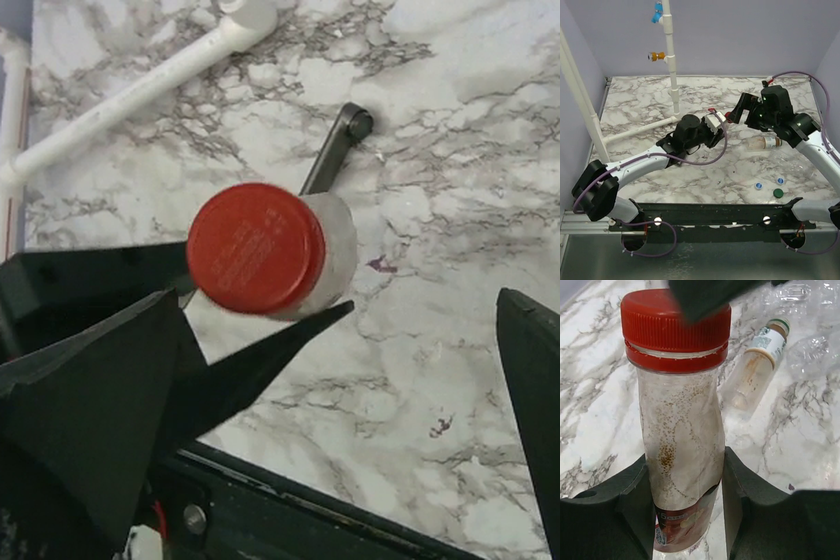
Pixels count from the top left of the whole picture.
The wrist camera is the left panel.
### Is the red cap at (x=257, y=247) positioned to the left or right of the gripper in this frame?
left

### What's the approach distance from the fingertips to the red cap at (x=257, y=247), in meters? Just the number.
0.015

